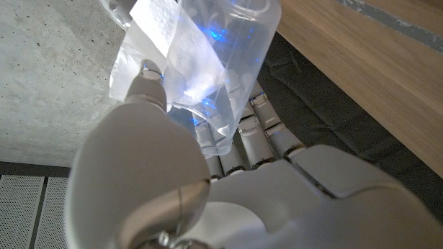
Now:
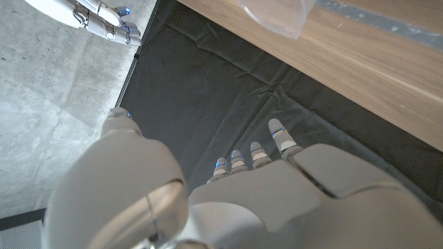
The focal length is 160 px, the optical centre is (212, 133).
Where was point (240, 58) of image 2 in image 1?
[324, 107]
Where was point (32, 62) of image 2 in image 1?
[112, 47]
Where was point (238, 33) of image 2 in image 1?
[332, 78]
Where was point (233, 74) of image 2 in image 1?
[309, 123]
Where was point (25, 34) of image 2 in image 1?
[114, 23]
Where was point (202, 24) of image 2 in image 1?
[284, 52]
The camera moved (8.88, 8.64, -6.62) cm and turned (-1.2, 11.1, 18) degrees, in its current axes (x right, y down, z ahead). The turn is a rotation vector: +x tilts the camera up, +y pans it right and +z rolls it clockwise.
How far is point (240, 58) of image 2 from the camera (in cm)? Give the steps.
In image 1: (324, 107)
Lens distortion: small, but non-square pixels can throw off triangulation
Depth ≈ 56.7 cm
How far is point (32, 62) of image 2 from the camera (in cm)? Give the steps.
In image 1: (112, 47)
Lens distortion: small, but non-square pixels can throw off triangulation
Depth ≈ 69.9 cm
